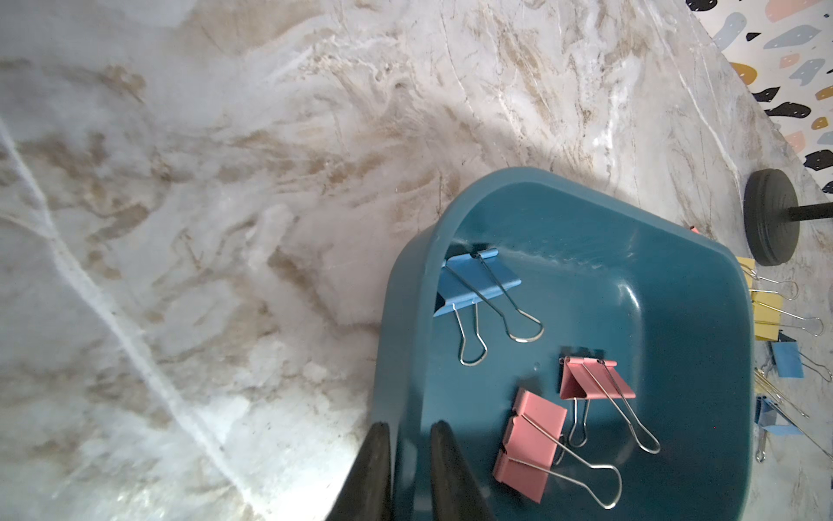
Relative to the end effector, the blue binder clip at <460, 287> falls on the right.
To be level with the dark teal storage box at <675, 271>, the gripper must still advance 0.111 meters.
Centering the tool tip on the dark teal storage box at <675, 271> calls for a sideways translation of 0.176 meters right.
